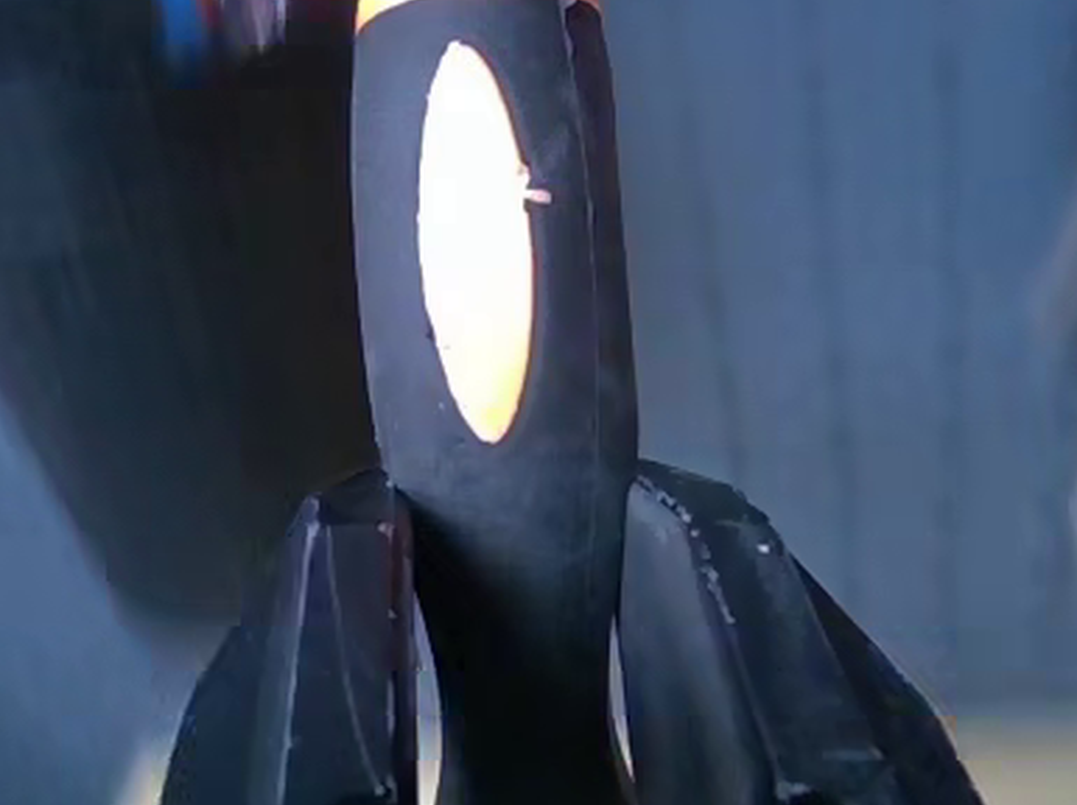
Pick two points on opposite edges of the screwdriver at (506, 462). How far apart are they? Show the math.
True size: about 2.1 cm
Edge pixels: (390, 472), (635, 452)
Size in the image = sqrt((635 - 390)^2 + (472 - 452)^2) = 246 px
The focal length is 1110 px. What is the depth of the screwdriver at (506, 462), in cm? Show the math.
Distance = focal length * true size / size in the image = 1110 * 2.1 / 246 = 9.5 cm
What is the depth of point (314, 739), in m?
0.066
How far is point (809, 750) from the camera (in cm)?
6.6
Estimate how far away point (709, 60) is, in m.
0.210
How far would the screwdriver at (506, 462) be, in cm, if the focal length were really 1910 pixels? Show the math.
Distance = focal length * true size / size in the image = 1910 * 2.1 / 246 = 16.3 cm
